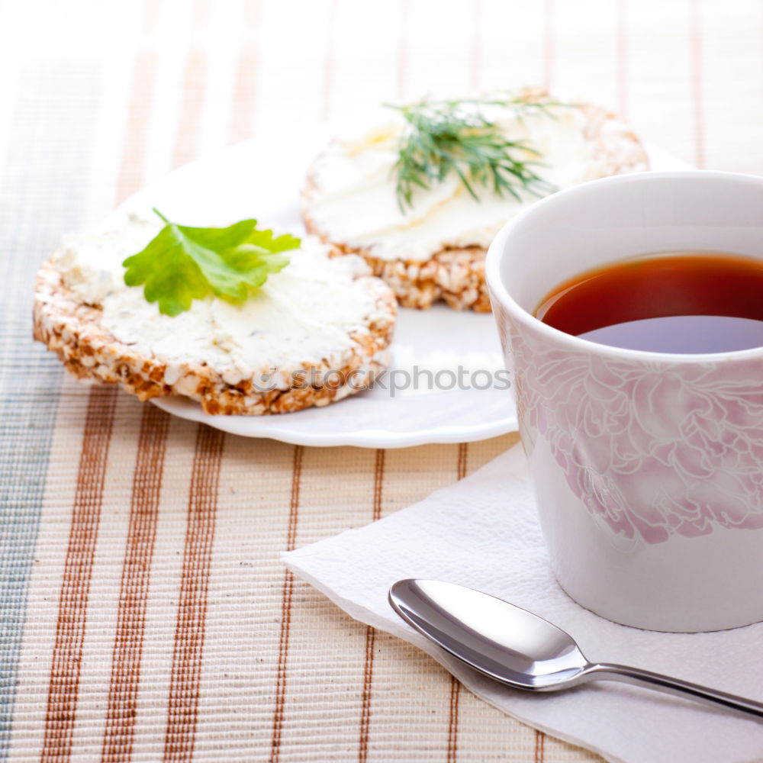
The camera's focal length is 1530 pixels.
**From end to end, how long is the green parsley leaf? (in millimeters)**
roughly 47 mm

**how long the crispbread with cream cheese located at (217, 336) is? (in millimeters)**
roughly 94 mm

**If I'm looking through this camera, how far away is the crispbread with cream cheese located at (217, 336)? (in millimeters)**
roughly 398 mm

